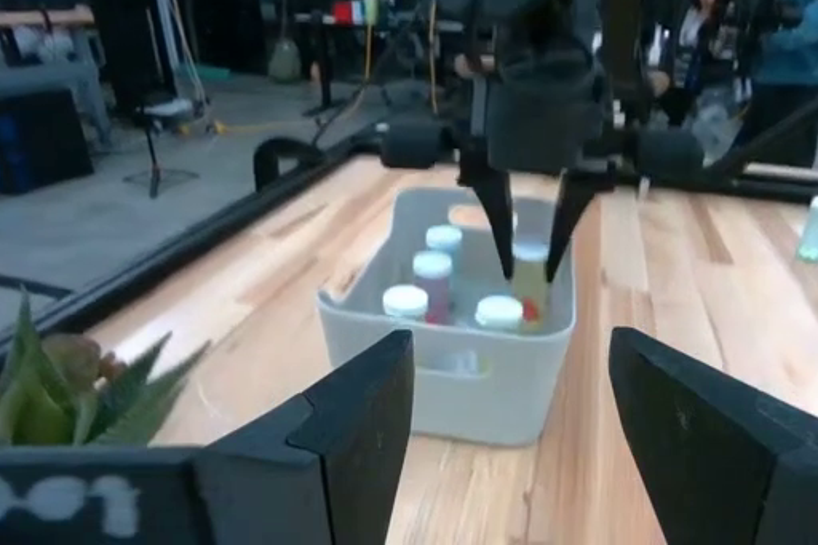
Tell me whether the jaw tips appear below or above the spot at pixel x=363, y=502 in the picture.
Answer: above
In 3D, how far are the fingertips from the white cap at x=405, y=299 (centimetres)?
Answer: 23.0 cm
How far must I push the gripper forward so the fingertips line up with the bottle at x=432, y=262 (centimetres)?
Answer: 26.1 cm
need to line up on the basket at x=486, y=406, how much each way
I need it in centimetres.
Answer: 0.2 cm left, 11.6 cm down
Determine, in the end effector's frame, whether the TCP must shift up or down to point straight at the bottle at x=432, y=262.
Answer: down
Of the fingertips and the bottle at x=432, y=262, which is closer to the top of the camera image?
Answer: the bottle at x=432, y=262
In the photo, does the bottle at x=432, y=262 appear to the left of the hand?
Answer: yes
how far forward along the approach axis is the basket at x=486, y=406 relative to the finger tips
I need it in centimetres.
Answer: 14.5 cm
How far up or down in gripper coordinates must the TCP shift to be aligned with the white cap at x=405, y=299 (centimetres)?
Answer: 8.0 cm down
